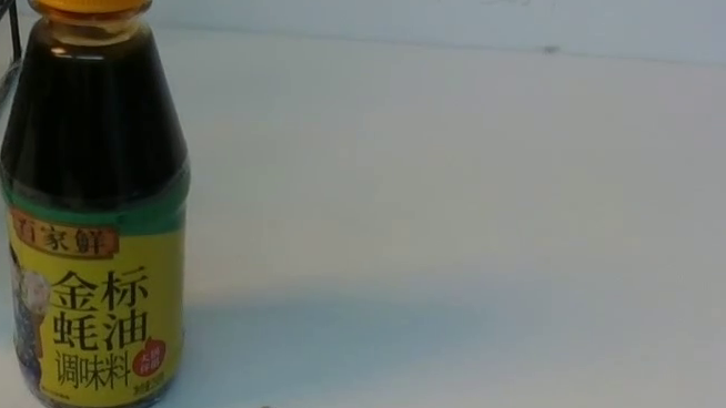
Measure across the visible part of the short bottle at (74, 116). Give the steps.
True span ≈ 5.0 cm
Edges: (10, 116), (177, 116)
Span in the image = 177 - 10 = 167 px
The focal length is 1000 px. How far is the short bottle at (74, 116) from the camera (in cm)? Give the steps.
Distance = focal length × true span / span in the image = 1000 × 5.0 / 167 = 29.9 cm
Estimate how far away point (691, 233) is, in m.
0.47
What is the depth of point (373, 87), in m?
0.56
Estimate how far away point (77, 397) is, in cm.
35.6
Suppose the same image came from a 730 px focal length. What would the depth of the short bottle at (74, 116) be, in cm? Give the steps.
Distance = focal length × true span / span in the image = 730 × 5.0 / 167 = 21.9 cm
